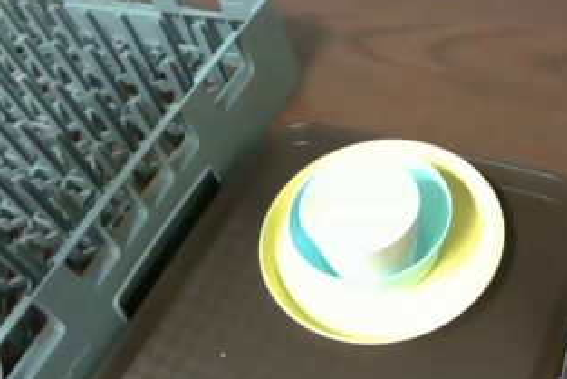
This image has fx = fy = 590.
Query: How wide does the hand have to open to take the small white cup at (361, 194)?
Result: 0.073 m.
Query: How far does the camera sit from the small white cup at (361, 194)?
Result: 0.381 m.
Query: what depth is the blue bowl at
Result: 0.400 m.
